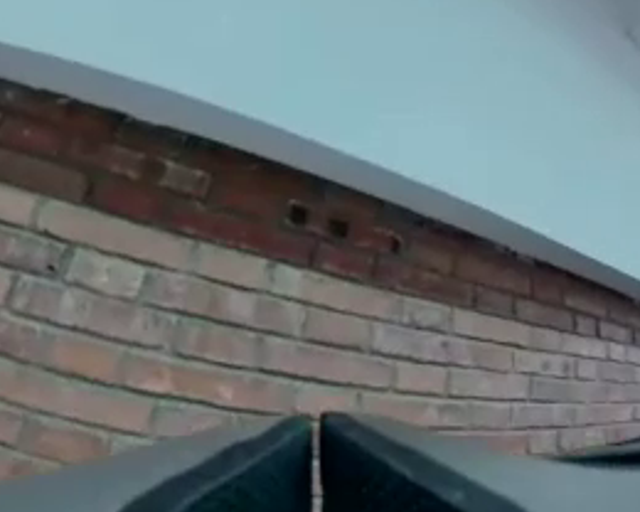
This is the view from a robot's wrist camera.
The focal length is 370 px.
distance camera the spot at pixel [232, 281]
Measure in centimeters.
~53.2 cm
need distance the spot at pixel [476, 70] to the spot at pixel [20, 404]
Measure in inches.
~37.6 in
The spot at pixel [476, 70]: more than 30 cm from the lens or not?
Yes
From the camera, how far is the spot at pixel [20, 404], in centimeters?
~38.4 cm
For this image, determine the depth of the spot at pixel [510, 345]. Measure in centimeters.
~71.3 cm
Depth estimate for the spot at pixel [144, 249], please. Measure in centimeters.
~49.2 cm
